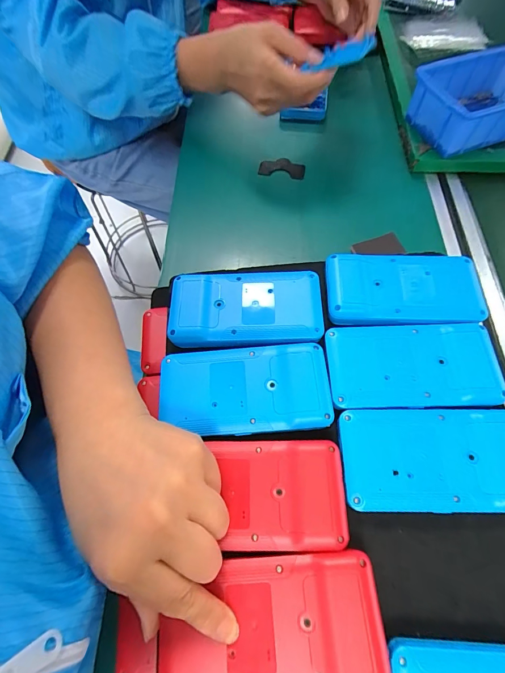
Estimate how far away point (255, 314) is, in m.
0.26
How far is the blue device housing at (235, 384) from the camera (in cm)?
23.9
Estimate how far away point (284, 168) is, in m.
0.41
